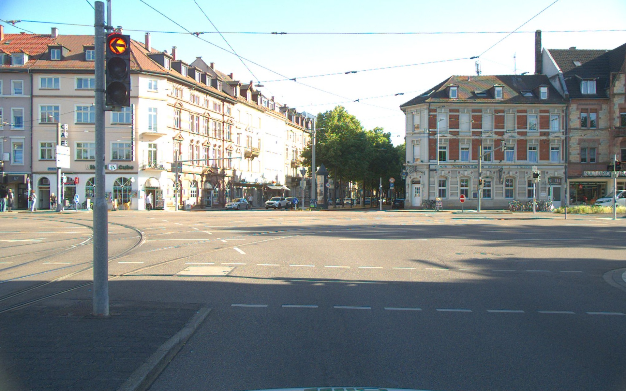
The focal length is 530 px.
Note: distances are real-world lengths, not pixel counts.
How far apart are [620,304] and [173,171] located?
5488cm

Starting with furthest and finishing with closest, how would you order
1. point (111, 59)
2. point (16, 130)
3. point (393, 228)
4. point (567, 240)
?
point (16, 130), point (393, 228), point (567, 240), point (111, 59)

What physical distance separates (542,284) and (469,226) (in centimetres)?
1413

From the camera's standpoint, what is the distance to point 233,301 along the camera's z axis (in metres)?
7.21

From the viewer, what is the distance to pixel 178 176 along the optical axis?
2274 inches

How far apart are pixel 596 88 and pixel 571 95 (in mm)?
3100

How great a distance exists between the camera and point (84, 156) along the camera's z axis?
57286mm

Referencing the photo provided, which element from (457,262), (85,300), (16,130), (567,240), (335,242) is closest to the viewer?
(85,300)

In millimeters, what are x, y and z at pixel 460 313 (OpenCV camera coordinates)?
(1830, 1486, 6775)

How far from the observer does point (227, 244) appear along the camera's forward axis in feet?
47.8

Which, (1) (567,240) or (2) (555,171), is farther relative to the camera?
(2) (555,171)

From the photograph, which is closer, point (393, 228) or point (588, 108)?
point (393, 228)

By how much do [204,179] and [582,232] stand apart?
5352 centimetres

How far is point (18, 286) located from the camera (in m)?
8.11

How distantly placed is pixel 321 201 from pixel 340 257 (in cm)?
5297

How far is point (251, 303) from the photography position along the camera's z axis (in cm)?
719

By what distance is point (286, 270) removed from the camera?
9.92m

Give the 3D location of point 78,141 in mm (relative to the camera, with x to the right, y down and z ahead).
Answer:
(-25997, -5234, 57074)

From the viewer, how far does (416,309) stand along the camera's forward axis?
705cm

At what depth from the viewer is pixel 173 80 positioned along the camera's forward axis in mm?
60219

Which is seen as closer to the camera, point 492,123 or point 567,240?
point 567,240

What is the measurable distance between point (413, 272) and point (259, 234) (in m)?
8.80

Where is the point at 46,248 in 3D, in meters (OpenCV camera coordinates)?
(-6.87, 1.36, 13.33)
